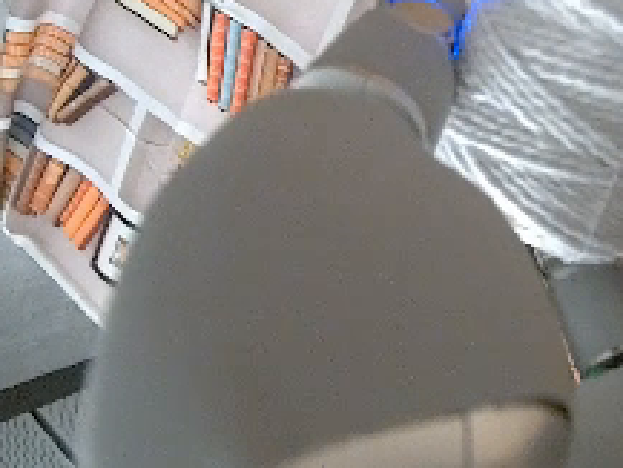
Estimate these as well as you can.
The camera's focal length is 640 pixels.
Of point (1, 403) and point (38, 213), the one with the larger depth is point (1, 403).
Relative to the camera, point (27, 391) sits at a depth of 174.4 cm.
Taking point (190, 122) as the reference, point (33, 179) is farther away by 17.0 cm.
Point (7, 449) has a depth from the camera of 160.3 cm.
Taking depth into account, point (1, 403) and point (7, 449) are 12.5 cm apart.
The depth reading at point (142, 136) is 90.3 cm.
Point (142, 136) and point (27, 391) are 105.1 cm apart.
